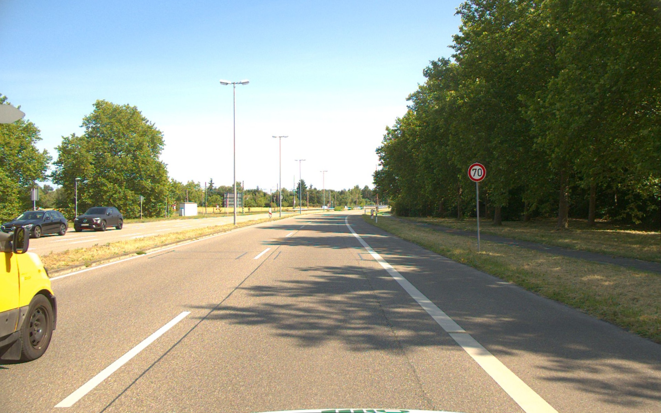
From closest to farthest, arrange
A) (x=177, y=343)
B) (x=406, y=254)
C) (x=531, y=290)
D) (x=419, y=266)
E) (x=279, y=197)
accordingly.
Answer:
(x=177, y=343) → (x=531, y=290) → (x=419, y=266) → (x=406, y=254) → (x=279, y=197)

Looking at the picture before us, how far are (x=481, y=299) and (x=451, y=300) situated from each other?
54 cm

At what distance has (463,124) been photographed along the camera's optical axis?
30786 millimetres

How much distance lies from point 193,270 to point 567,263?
31.9 feet

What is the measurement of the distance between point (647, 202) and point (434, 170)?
16.0m

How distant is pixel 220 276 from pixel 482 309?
6037mm

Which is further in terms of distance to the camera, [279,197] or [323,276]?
[279,197]

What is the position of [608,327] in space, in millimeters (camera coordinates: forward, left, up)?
(7313, -3587, -1565)

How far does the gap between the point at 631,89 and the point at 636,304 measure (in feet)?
49.1

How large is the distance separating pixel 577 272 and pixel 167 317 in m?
9.59

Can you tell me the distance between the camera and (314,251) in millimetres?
19219

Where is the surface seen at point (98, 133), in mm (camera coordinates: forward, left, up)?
(78175, 33362, 9345)

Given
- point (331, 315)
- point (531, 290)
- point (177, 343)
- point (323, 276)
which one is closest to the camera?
point (177, 343)

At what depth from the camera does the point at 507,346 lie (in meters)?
6.28

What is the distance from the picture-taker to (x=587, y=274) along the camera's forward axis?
12.6 metres

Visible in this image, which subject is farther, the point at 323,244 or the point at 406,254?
the point at 323,244

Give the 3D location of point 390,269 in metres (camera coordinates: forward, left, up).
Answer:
(13.77, -1.36, -1.57)

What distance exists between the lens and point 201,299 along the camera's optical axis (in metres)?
9.21

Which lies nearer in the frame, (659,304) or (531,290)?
(659,304)

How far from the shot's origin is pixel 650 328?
7.02 meters

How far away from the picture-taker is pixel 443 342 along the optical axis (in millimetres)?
6430

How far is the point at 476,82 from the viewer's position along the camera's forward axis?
112ft

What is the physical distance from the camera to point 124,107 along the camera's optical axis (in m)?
79.5
